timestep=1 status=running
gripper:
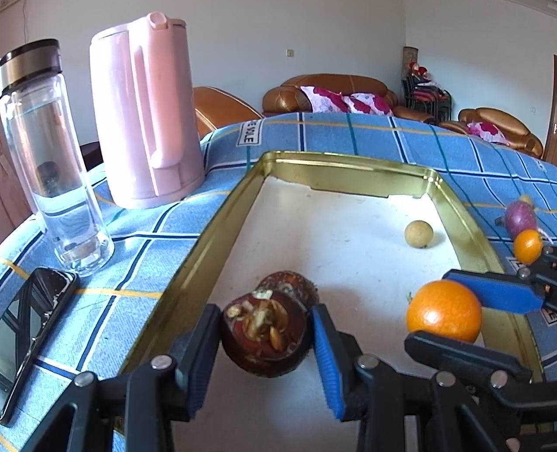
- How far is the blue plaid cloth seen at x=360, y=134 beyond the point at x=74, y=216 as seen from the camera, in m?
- 0.201 metres
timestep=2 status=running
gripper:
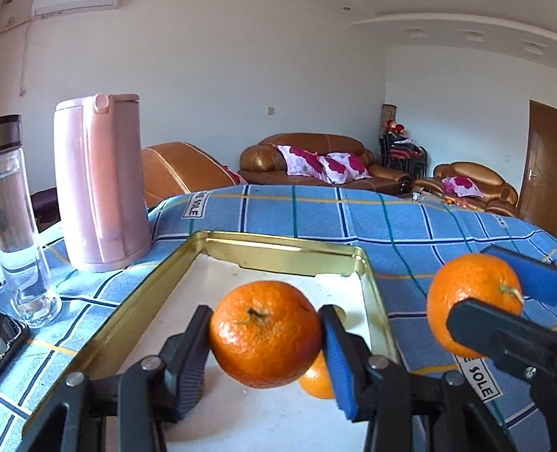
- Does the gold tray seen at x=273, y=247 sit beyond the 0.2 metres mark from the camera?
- yes
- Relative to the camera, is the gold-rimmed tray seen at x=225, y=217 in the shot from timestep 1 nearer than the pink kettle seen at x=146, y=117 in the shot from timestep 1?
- yes
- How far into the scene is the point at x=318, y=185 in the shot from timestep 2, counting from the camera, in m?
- 2.317 metres
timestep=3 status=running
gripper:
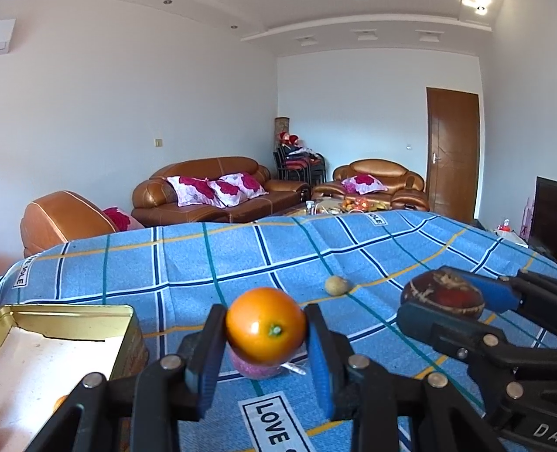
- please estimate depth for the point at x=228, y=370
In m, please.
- 0.207 metres
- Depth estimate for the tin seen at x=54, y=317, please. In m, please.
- 0.196 metres
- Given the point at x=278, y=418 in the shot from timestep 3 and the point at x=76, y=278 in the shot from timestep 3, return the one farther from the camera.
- the point at x=76, y=278 in the shot from timestep 3
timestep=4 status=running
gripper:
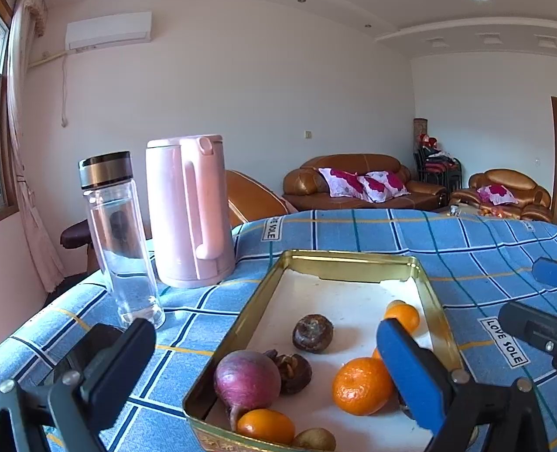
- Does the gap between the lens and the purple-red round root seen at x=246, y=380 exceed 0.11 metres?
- yes
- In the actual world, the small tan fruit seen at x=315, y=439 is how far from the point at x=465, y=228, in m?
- 0.495 metres
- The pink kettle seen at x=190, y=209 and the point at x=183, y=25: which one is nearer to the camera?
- the pink kettle seen at x=190, y=209
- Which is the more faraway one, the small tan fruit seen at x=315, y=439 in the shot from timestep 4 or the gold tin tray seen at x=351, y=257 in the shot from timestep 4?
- the gold tin tray
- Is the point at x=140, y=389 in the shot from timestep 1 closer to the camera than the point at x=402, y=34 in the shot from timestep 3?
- yes
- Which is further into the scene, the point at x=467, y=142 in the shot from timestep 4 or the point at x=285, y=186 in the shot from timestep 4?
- the point at x=467, y=142 in the shot from timestep 4
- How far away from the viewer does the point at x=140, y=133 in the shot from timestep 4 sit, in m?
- 2.031 metres
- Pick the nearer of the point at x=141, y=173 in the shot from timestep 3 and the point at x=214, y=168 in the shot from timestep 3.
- the point at x=141, y=173 in the shot from timestep 3
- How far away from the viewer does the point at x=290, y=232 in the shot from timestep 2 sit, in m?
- 0.394 metres
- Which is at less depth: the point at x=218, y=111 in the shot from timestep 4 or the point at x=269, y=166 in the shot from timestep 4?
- the point at x=218, y=111 in the shot from timestep 4
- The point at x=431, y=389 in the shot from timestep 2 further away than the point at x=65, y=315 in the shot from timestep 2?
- no
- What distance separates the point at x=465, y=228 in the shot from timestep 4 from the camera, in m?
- 0.445 metres
